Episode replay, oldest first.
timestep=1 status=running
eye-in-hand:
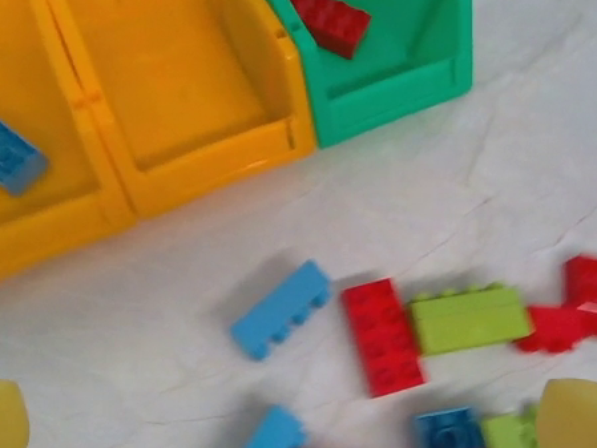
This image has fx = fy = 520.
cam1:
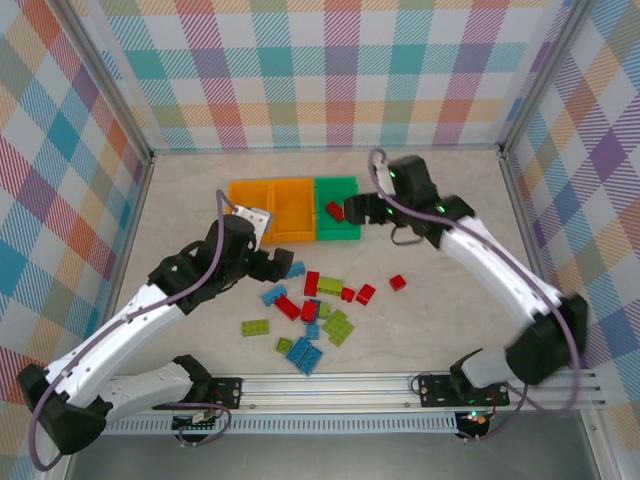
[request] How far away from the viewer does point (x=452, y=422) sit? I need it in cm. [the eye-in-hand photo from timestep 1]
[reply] 29.3
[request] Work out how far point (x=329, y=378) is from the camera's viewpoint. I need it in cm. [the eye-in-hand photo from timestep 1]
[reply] 31.5
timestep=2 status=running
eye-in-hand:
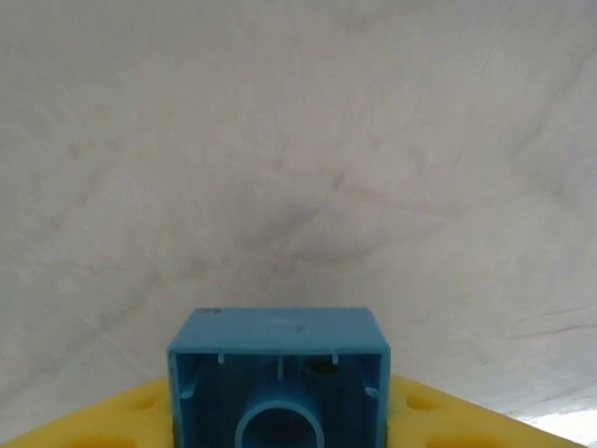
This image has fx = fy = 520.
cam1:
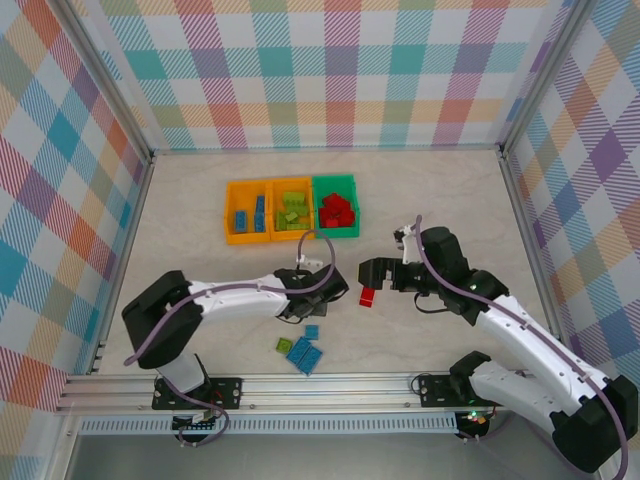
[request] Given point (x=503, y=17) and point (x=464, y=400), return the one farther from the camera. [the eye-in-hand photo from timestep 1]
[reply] point (x=503, y=17)
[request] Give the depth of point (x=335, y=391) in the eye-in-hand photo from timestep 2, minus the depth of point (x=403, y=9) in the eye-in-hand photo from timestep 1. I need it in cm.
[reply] -30.1
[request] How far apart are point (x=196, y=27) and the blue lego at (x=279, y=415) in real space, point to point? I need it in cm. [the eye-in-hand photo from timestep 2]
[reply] 9.1
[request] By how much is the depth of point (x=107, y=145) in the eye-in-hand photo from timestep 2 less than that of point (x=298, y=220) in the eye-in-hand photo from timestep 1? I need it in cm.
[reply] 22.5
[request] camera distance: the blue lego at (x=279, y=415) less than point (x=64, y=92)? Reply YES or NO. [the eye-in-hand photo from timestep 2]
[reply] YES
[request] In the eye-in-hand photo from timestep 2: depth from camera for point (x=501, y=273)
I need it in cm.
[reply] 12.5
